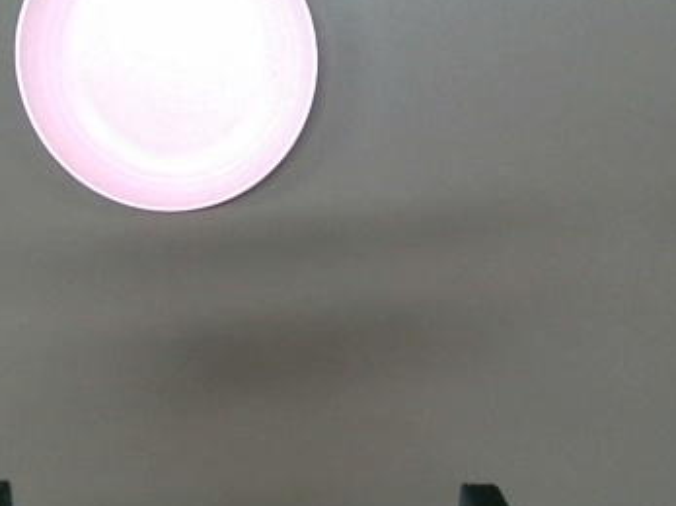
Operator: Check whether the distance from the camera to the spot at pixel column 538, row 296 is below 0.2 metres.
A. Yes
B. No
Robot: B.
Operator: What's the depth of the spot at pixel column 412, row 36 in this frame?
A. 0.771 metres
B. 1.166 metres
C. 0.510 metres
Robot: C.
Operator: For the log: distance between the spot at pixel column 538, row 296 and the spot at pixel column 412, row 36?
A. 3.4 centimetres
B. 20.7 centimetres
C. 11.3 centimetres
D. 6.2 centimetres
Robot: B.
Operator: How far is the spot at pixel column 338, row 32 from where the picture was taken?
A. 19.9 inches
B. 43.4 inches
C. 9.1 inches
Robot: A.
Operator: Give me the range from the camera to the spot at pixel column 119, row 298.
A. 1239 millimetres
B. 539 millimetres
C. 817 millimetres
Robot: B.
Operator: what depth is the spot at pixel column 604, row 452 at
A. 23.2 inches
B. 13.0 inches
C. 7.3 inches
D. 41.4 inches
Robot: A.
